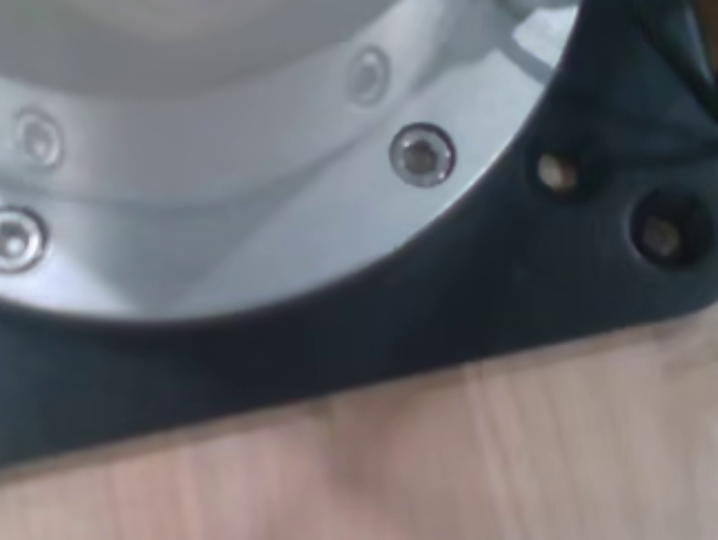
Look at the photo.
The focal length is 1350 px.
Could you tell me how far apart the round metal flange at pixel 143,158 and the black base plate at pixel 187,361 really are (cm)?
Somewhere around 5.5 cm.
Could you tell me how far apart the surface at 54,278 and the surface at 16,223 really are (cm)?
Somewhere around 2.1 cm.
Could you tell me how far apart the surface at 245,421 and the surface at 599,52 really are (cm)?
Somewhere around 7.0 cm.
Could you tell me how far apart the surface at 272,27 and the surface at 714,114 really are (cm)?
Somewhere around 11.8 cm.
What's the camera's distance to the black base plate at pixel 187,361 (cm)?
16.8 cm or so.
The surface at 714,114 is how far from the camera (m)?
About 0.197 m from the camera.
